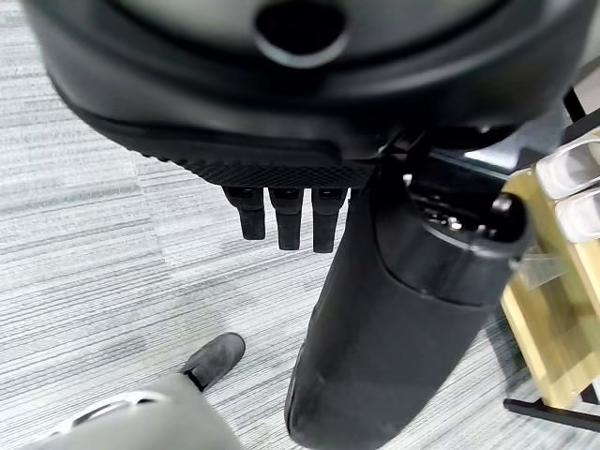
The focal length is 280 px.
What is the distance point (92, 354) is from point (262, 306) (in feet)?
0.92

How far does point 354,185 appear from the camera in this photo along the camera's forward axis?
0.08 meters

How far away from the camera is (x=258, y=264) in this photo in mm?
572

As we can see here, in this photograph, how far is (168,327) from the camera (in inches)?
19.63

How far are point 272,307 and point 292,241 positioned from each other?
41.3cm

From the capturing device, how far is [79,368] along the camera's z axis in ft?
1.49

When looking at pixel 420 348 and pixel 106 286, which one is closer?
pixel 420 348

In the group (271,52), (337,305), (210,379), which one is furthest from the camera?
(210,379)

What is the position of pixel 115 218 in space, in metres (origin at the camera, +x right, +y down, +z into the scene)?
(-0.350, -0.030, 0.502)

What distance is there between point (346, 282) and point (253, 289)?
20.39 inches

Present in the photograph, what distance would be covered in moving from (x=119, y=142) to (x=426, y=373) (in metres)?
0.09

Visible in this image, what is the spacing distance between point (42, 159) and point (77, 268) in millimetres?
197

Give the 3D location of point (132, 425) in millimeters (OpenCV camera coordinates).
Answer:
(-122, 127, 190)

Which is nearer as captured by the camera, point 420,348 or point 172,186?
point 420,348

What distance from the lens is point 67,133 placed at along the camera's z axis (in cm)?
50.3

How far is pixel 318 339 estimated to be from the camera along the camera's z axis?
7.8cm

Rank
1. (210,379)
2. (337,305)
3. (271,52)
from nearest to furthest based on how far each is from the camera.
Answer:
(271,52) < (337,305) < (210,379)

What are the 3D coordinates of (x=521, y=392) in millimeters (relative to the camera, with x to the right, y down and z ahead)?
(554, 419, 761)

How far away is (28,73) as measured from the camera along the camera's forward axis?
0.50 meters

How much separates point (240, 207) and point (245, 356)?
1.523ft

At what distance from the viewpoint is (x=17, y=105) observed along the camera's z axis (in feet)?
1.59

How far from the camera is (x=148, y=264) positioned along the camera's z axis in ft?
1.66

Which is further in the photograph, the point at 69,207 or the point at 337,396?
the point at 69,207
